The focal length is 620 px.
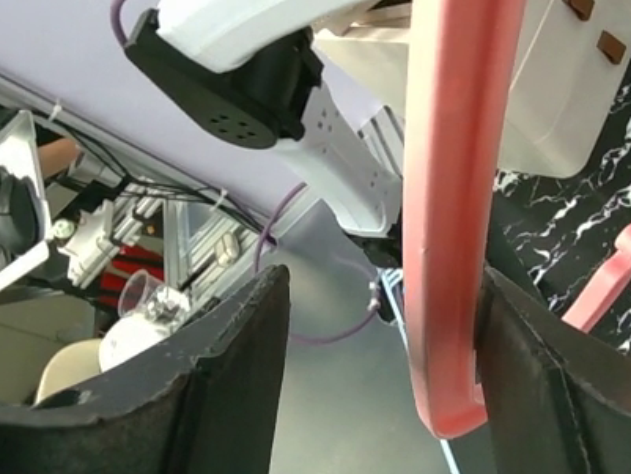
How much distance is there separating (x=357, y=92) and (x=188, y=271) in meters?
0.506

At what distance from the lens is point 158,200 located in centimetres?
147.3

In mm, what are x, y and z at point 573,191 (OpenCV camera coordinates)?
(276, -48, 632)

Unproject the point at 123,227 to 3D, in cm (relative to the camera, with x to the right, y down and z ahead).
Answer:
(-44.8, -2.5, 151.1)

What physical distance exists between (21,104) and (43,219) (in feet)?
0.506

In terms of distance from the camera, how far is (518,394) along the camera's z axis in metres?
0.097

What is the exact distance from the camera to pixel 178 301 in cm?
117.2

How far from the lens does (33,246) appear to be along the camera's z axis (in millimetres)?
799

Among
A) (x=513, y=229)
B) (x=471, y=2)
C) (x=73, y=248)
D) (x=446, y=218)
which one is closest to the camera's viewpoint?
(x=471, y=2)

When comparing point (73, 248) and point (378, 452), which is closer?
point (378, 452)

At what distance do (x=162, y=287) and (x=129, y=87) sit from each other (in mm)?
448

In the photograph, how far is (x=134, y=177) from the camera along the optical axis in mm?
934

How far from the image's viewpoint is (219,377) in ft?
0.303

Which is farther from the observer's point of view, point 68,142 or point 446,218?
point 68,142

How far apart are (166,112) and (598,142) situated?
577 millimetres

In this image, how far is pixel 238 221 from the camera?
102.4cm

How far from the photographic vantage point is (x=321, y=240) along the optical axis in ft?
3.064

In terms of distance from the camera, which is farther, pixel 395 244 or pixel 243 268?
pixel 243 268

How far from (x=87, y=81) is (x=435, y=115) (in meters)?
0.827

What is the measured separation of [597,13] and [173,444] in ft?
2.138

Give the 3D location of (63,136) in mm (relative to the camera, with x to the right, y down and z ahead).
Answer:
(-337, -137, 861)

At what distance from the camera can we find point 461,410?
0.491 ft

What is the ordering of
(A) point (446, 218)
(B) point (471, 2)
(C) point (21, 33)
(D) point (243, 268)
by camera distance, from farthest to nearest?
(D) point (243, 268) > (C) point (21, 33) > (A) point (446, 218) > (B) point (471, 2)
